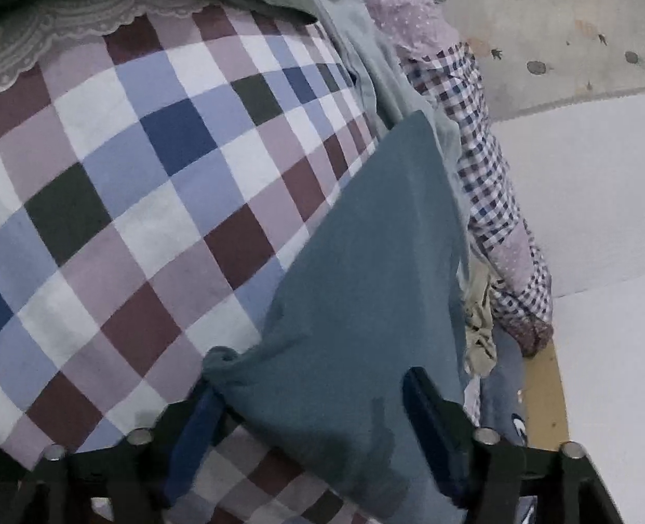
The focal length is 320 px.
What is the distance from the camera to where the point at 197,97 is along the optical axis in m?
0.11

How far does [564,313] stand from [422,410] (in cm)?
186.1

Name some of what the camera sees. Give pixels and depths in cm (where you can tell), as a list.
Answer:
- checked bedcover (99,220): 8.4 cm
- teal-blue garment (370,293)

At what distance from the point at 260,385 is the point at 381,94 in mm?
326

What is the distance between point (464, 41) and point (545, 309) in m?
1.06

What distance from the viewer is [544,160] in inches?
45.34

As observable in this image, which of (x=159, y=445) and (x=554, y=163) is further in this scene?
(x=554, y=163)

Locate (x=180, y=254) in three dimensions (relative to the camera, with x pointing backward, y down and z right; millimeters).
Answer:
(-104, -3, -49)

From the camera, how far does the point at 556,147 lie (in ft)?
3.59

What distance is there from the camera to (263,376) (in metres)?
0.12

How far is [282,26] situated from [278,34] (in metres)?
0.01

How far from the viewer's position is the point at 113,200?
0.09 m

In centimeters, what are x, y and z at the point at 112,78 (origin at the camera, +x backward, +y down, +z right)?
(-8.0, -6.6, -7.1)

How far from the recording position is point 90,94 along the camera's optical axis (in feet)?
0.24

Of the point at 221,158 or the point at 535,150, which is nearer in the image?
the point at 221,158

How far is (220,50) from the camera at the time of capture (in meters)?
0.12

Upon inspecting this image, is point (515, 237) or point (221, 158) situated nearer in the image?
point (221, 158)

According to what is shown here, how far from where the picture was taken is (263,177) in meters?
0.13
